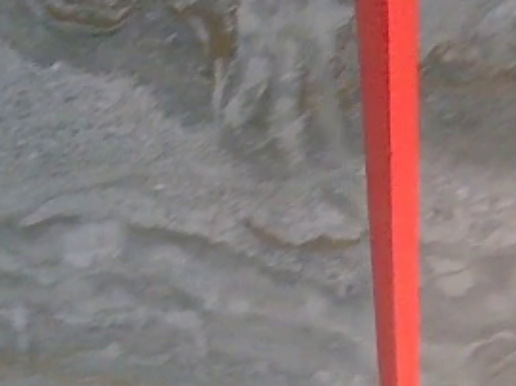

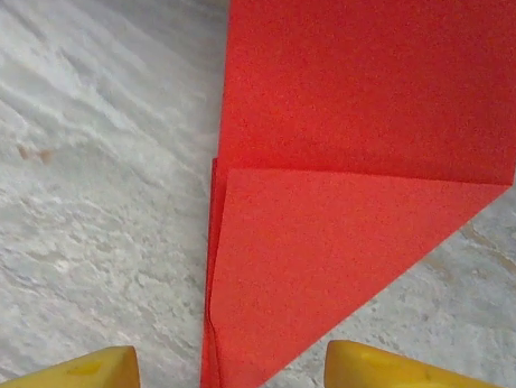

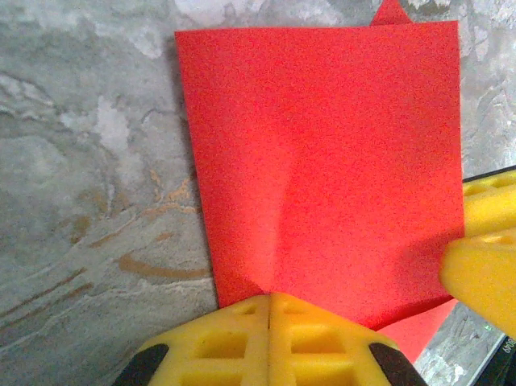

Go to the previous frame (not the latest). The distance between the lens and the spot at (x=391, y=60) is 14.5cm.
